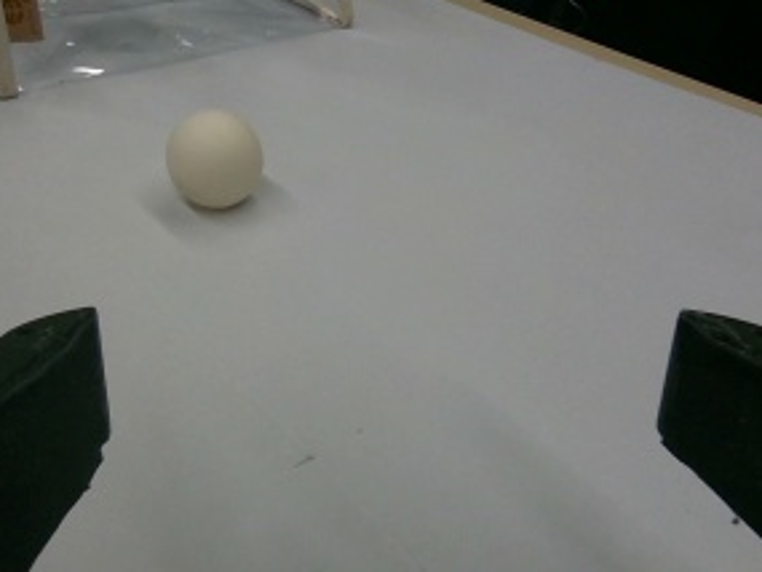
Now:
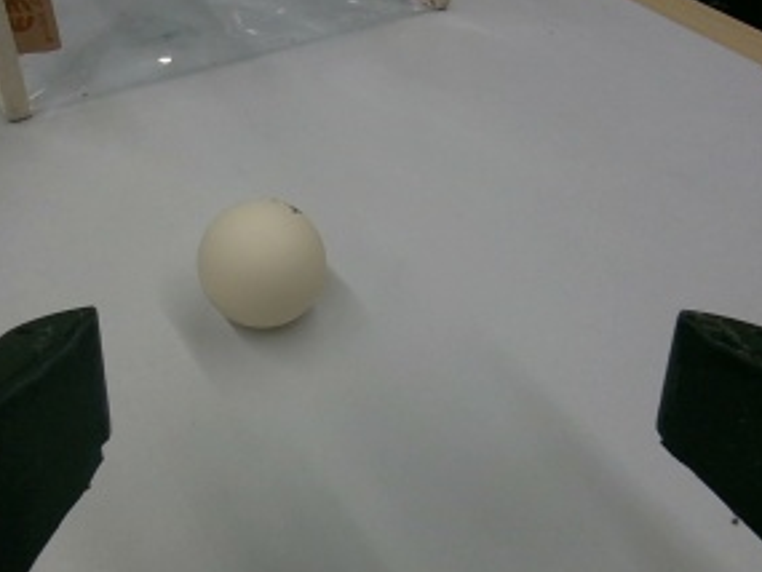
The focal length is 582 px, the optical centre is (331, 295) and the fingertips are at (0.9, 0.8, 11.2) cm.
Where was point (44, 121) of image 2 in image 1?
[29, 100]
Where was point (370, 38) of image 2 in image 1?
[290, 45]
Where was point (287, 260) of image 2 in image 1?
[234, 150]
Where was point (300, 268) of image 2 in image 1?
[244, 157]
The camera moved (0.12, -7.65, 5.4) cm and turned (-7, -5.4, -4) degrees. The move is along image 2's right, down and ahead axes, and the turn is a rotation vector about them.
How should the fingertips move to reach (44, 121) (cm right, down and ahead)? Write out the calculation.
In image 1: (29, 100)
Lens distortion: small
With the camera's turn undone = (29, 100) rotated by (7, 5.4, 4) degrees = (99, 8)
Shift in y = 8 - 121 = -113 px
Pixels from centre = 8 - 295 = -287 px
Depth = (focal length * move down - pixels from centre * move ahead) / shift = (582 * (-7.65) - (-287) * 5.4) / (-113) = (-4452.3 - (-1549.8)) / (-113) = -2902.5 / (-113) = 25.7 cm
Right of the camera = (x - centre x) * depth / focal length = (44 - 331) * 25.7 / 582 = -12.7 cm
Down from the camera = (y - centre y) * depth / focal length = (121 - 295) * 25.7 / 582 = -7.7 cm
Offset = (right, down, depth) - fingertips = (-12.7, -7.7, 25.7) - (0.9, 0.8, 11.2) = (-13.6, -8.5, 14.5) cm
Between the fingers? no
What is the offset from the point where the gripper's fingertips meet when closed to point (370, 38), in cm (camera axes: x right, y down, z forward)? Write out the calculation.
In image 1: (290, 45)
Lens distortion: small
With the camera's turn undone = (290, 45) rotated by (7, 5.4, 4) degrees = (365, -45)
Shift in y = -45 - 38 = -83 px
Pixels from centre = -45 - 295 = -340 px
Depth = (focal length * move down - pixels from centre * move ahead) / shift = (582 * (-7.65) - (-340) * 5.4) / (-83) = (-4452.3 - (-1836)) / (-83) = -2616.3 / (-83) = 31.5 cm
Right of the camera = (x - centre x) * depth / focal length = (370 - 331) * 31.5 / 582 = 2.1 cm
Down from the camera = (y - centre y) * depth / focal length = (38 - 295) * 31.5 / 582 = -13.9 cm
Offset = (right, down, depth) - fingertips = (2.1, -13.9, 31.5) - (0.9, 0.8, 11.2) = (1.2, -14.7, 20.3) cm
Between the fingers? no
